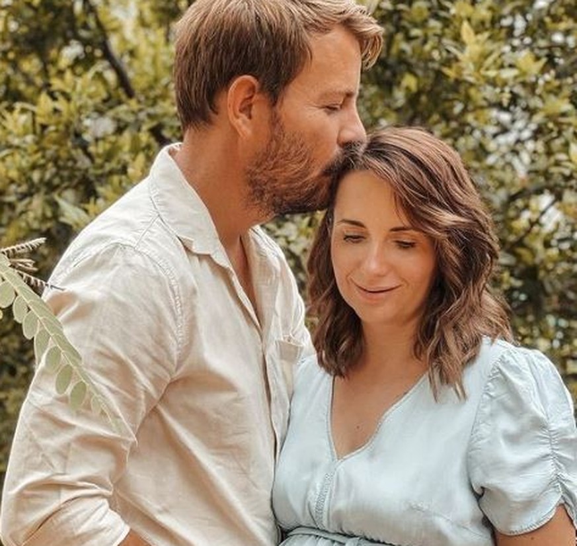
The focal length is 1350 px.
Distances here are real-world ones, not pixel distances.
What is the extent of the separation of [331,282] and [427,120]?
1.62 m

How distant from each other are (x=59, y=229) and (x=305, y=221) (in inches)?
31.1

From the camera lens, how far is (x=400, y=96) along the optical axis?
14.1 feet

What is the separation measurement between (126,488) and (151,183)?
560 mm

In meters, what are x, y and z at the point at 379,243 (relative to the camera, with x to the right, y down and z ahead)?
(0.17, -0.05, 2.52)

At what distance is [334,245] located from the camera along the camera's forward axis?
264cm

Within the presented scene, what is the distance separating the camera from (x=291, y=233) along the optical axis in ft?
12.4

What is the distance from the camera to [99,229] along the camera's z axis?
233cm

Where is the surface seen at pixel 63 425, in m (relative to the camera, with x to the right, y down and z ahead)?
(-0.36, 0.25, 2.19)

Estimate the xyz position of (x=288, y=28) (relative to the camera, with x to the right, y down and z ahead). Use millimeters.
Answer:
(0, -441, 2447)

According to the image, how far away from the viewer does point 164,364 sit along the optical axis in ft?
7.49

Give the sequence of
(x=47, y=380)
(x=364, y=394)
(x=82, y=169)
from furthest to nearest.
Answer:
1. (x=82, y=169)
2. (x=364, y=394)
3. (x=47, y=380)

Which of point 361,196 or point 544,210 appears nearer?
point 361,196

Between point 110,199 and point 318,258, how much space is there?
1.25 m

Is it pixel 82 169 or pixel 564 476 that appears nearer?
pixel 564 476

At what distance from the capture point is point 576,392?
4.04 m

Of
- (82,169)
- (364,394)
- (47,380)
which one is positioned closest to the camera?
(47,380)

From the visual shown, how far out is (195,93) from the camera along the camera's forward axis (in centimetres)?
251

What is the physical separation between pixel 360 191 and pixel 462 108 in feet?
5.61

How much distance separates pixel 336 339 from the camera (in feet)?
8.98

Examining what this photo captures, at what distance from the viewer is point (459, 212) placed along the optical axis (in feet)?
8.35

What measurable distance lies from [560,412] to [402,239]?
1.41 ft
